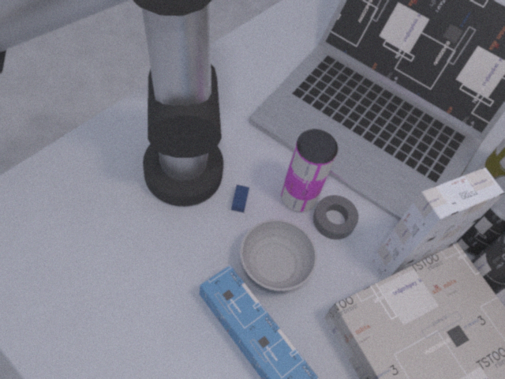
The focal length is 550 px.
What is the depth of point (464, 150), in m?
0.859
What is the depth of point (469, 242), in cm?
75.7
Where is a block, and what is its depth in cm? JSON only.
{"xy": [240, 198], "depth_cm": 76.9}
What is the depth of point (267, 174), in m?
0.810
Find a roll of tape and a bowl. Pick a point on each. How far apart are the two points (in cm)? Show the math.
Roll of tape: pixel (341, 208), depth ≈ 77.9 cm
Bowl: pixel (278, 255), depth ≈ 74.1 cm
Difference in the image plane ≈ 11.0 cm
Depth difference = 77.9 - 74.1 = 3.8 cm
Distance = sqrt(difference in the image plane^2 + depth difference^2) = sqrt(11.0^2 + 3.8^2) = 11.6 cm
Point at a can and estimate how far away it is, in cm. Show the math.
Position in the image: (308, 169)
Edges: (290, 162), (326, 178)
Apparent size = sqrt((326 - 290)^2 + (178 - 162)^2) = 39 px
Real size ≈ 5.0 cm
Depth = focal length * real size / apparent size = 550 * 5.0 / 39 = 70.5 cm
